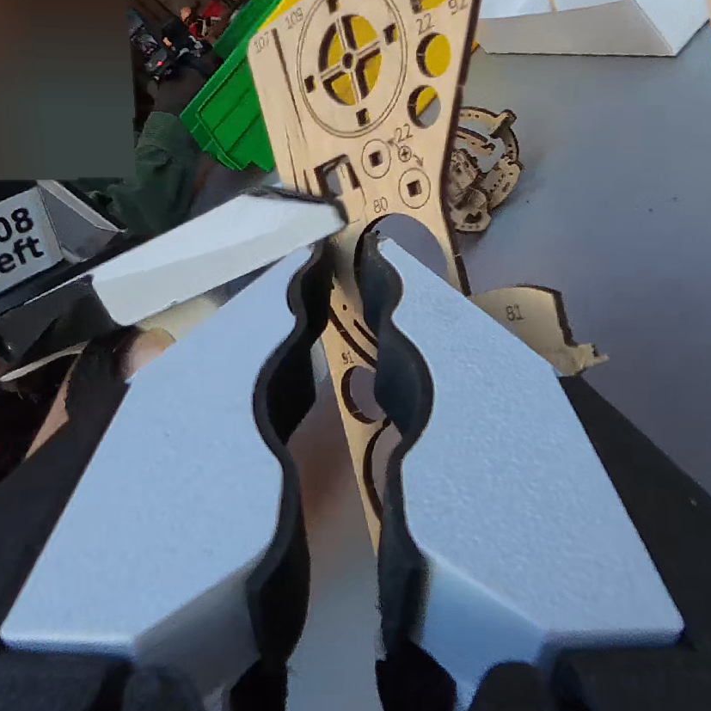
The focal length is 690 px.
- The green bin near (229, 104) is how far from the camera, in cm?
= 71.3
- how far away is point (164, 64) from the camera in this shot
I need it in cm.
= 111.7
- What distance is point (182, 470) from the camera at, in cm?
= 8.2
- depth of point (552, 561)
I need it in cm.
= 7.3
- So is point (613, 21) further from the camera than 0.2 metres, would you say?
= yep
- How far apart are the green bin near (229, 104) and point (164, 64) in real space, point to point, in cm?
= 49.7
